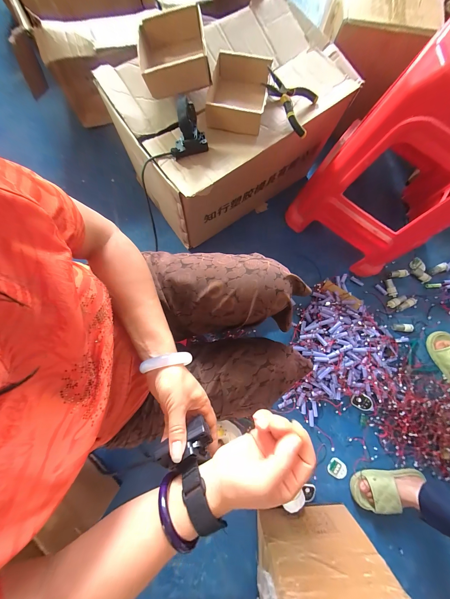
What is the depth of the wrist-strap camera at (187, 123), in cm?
47.4
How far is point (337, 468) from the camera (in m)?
0.700
